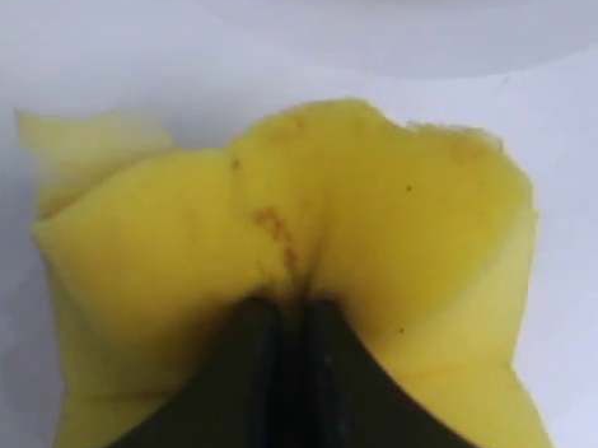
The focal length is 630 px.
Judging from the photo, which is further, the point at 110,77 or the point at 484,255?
the point at 110,77

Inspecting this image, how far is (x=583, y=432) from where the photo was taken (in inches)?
7.02

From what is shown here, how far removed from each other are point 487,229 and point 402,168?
0.022 meters

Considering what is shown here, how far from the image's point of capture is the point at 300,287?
0.126 m

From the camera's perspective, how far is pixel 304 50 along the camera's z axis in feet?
0.604

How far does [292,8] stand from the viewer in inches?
7.30

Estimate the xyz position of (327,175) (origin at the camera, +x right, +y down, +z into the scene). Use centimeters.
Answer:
(0.6, -1.0, 13.3)

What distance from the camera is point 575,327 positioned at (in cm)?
18.1

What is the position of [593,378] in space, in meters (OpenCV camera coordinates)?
(0.082, 0.043, 0.180)

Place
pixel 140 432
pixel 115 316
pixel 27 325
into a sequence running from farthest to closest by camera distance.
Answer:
pixel 27 325 → pixel 115 316 → pixel 140 432

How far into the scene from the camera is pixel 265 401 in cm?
8.2

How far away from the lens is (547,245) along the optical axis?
0.183 metres

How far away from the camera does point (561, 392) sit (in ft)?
0.587

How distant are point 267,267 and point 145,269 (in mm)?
24

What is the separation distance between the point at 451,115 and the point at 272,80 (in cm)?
5.3

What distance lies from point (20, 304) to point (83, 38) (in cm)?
7.8

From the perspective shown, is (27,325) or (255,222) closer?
(255,222)

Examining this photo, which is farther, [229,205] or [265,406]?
[229,205]

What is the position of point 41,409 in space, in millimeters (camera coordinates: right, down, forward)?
(-69, 49, 168)

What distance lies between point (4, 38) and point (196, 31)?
0.181 feet

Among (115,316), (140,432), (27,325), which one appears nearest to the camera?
(140,432)

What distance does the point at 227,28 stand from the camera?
0.183 meters

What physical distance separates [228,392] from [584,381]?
0.437 feet
